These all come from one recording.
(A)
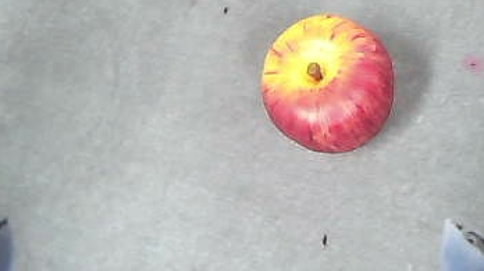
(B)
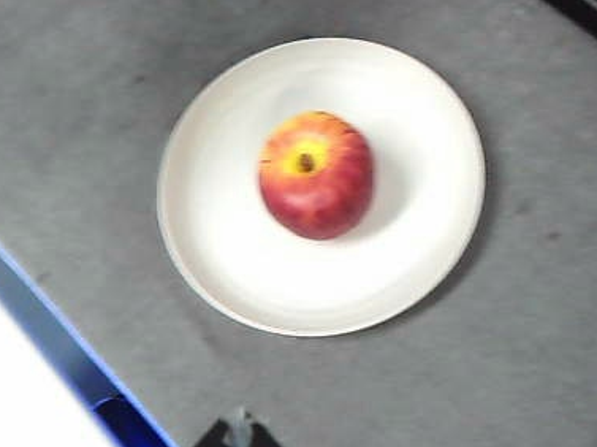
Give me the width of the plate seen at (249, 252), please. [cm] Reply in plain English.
Approximately 20.5 cm.
